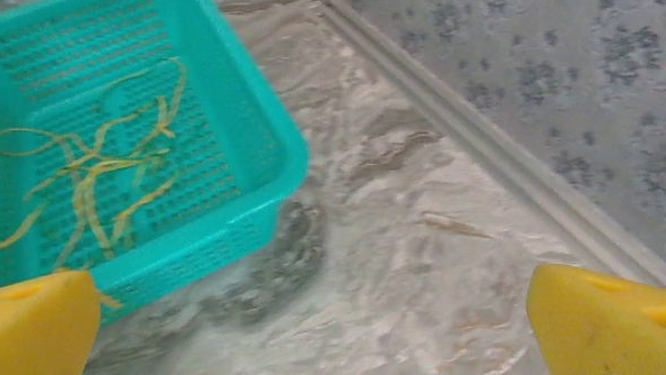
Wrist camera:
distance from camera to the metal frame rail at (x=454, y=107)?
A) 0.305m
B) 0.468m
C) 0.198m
B
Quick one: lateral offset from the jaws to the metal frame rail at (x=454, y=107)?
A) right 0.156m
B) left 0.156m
A
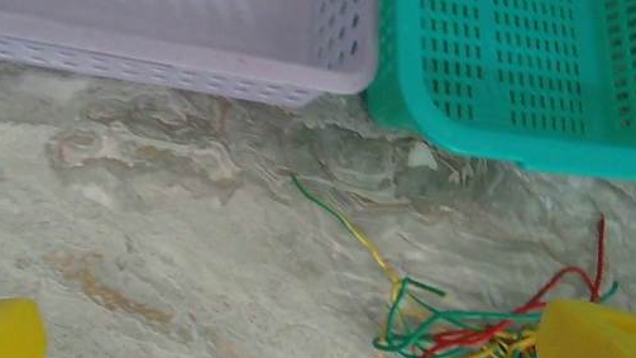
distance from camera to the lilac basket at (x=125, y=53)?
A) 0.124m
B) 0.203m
B
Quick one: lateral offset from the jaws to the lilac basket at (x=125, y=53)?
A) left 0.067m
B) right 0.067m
A
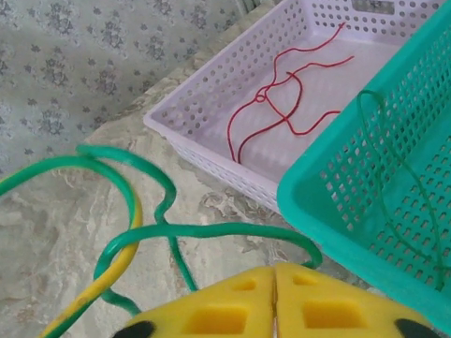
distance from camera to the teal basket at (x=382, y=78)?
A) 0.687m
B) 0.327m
B
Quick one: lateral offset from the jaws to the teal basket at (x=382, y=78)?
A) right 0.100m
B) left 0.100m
A
